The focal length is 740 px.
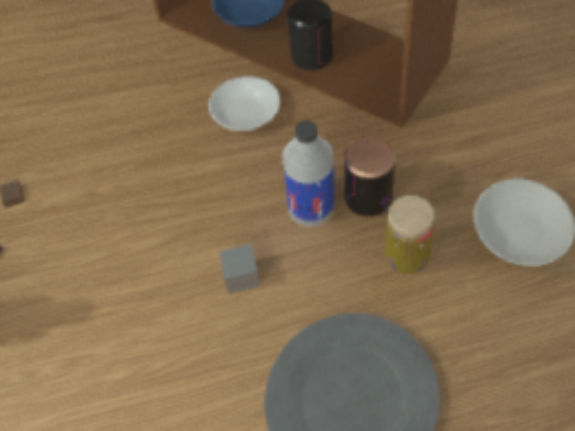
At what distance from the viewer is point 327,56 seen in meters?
1.277

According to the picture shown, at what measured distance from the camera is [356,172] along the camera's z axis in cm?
104.6

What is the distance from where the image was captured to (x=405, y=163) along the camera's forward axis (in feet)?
3.877

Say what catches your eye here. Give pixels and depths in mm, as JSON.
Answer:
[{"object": "can", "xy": [311, 34], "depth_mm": 1217}, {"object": "bowl", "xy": [525, 223], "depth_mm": 1100}, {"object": "jar", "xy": [409, 234], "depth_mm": 987}]

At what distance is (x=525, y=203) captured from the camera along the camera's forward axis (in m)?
1.114

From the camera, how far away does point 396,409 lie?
0.972 metres

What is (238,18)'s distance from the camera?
4.502 feet

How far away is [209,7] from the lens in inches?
55.09

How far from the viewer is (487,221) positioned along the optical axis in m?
1.100
